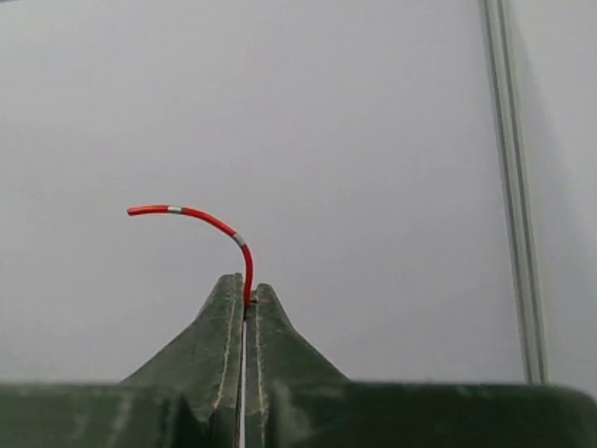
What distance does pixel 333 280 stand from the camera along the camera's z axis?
87.7cm

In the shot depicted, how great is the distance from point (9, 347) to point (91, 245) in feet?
0.575

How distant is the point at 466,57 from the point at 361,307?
17.11 inches

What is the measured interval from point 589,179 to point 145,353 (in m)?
0.697

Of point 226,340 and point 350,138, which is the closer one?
point 226,340

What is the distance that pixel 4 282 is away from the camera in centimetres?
70.5

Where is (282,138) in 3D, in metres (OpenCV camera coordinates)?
(-0.025, -0.125, 0.817)

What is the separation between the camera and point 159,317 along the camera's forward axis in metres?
0.785

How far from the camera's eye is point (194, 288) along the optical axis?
2.617 ft

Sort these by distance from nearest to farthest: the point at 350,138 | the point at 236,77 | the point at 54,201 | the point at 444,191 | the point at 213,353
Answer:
the point at 213,353
the point at 54,201
the point at 236,77
the point at 350,138
the point at 444,191

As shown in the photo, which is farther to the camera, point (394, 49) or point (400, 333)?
point (400, 333)

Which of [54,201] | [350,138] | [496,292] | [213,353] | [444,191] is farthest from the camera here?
[496,292]

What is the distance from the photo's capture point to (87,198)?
2.392 ft

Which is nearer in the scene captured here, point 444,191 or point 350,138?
point 350,138

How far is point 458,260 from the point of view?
3.139 feet

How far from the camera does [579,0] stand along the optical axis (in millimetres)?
784

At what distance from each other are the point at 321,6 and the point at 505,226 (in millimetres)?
483

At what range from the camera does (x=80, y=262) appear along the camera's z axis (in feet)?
2.414

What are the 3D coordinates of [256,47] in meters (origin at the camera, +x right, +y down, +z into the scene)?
(-0.060, -0.249, 0.786)

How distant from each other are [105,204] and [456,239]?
568 millimetres

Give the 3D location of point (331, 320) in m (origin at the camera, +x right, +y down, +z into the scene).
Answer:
(0.052, 0.153, 0.885)

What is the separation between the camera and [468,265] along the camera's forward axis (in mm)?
965

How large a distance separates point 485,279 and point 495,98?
0.996ft
